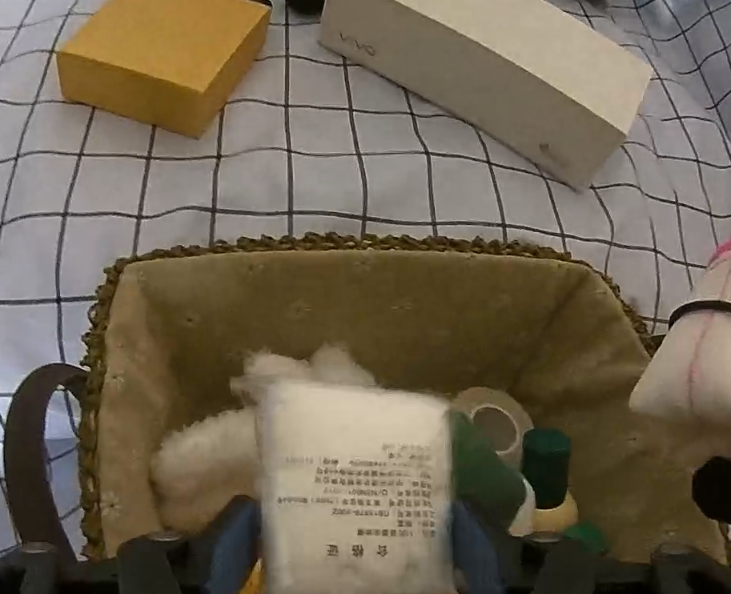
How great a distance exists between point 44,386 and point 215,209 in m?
0.13

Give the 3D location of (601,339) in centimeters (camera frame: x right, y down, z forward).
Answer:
(11.3, 1.8, 27.1)

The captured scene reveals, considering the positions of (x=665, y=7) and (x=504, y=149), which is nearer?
(x=504, y=149)

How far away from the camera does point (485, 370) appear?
29.5 centimetres

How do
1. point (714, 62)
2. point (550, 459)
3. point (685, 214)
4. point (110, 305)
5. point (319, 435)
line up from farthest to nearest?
point (714, 62), point (685, 214), point (550, 459), point (110, 305), point (319, 435)

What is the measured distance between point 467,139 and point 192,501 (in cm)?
22.7

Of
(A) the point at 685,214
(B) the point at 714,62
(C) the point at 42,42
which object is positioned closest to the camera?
(C) the point at 42,42

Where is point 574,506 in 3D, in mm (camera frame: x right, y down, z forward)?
(100, 98, 259)

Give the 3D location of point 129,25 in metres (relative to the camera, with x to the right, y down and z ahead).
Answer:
(-0.120, -0.144, 0.269)

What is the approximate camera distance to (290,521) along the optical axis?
129mm

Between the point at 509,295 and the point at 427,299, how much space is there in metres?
0.04

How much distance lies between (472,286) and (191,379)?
129mm

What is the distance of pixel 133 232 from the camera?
24.4 centimetres

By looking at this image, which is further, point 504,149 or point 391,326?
point 504,149

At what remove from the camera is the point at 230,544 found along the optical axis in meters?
0.11

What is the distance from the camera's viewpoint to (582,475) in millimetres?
265

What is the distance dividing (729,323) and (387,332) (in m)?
0.15

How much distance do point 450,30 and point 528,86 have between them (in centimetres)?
4.9

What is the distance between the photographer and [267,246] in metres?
0.23

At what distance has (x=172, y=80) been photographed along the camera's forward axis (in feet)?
0.85

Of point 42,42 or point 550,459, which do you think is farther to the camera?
point 42,42

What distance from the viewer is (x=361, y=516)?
133 millimetres

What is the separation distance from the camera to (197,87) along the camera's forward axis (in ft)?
0.85
